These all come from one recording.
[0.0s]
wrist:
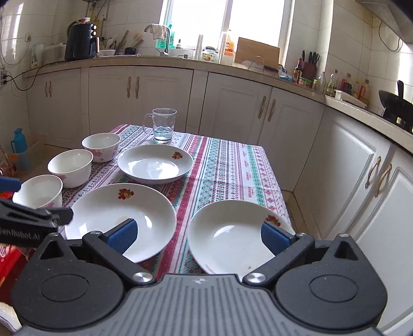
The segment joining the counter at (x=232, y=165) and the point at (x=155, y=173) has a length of 22.1 cm.
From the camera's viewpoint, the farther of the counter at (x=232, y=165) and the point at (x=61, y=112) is the point at (x=61, y=112).
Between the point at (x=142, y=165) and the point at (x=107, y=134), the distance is 15.7 cm.
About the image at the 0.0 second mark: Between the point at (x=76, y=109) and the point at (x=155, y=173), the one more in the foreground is the point at (x=155, y=173).
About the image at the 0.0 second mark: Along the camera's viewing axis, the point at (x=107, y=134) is 50.2 cm out.
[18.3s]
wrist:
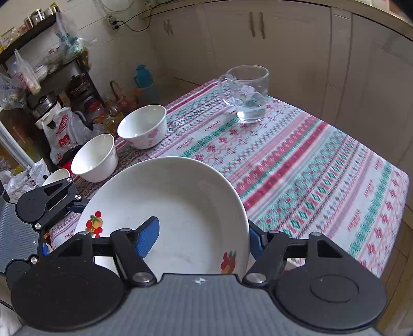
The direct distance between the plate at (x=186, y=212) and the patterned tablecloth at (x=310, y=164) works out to 22.8 cm.
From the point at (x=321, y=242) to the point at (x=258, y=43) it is 101.2 cm.
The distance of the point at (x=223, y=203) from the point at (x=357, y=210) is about 22.4 cm.
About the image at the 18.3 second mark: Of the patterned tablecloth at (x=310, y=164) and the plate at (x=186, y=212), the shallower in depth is the plate.
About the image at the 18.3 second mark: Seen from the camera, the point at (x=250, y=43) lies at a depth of 80.5 cm.
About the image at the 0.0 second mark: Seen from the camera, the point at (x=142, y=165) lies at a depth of 47.3 cm.
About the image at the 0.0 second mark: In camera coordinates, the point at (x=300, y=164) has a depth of 120.4 cm.
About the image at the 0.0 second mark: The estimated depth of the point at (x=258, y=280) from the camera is 5.5 cm.
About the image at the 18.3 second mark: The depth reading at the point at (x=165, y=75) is 164.4 cm.
